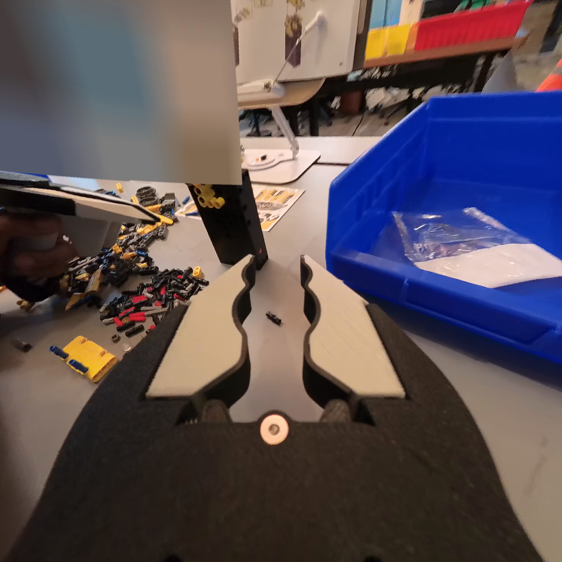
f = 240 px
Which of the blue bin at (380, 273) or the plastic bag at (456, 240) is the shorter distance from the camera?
blue bin

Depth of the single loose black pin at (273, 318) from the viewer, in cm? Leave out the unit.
21.3

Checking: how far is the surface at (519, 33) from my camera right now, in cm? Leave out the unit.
101.5

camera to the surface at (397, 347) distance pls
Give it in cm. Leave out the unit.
7.7

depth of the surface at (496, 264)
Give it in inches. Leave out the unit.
8.4

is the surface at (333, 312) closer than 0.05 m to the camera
no

